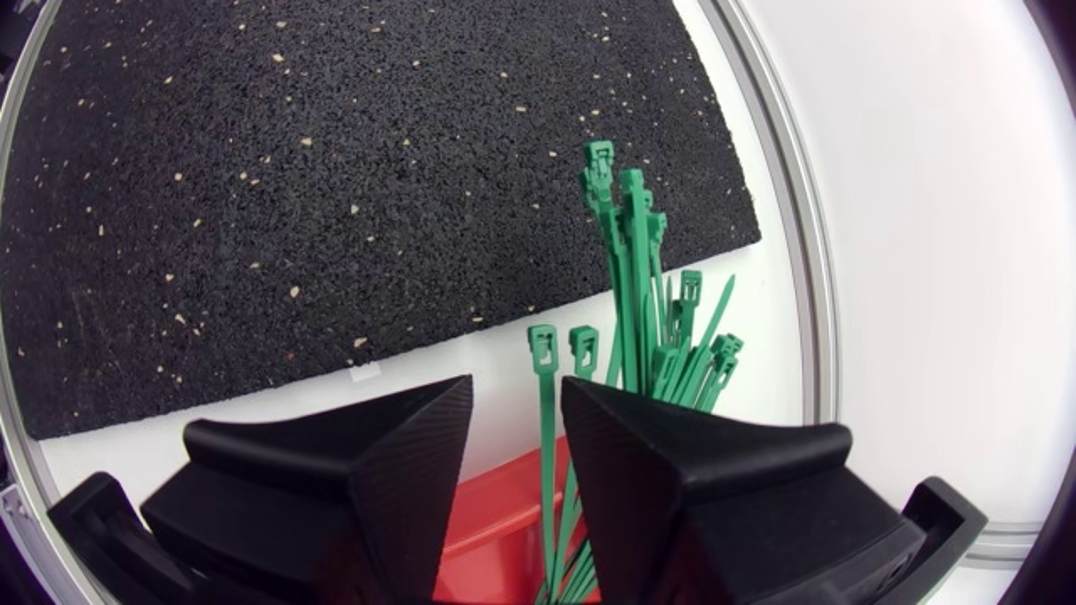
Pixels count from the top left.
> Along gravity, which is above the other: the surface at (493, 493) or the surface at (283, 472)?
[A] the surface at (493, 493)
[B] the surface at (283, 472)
B
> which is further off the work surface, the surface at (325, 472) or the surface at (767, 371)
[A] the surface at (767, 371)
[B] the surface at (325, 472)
B
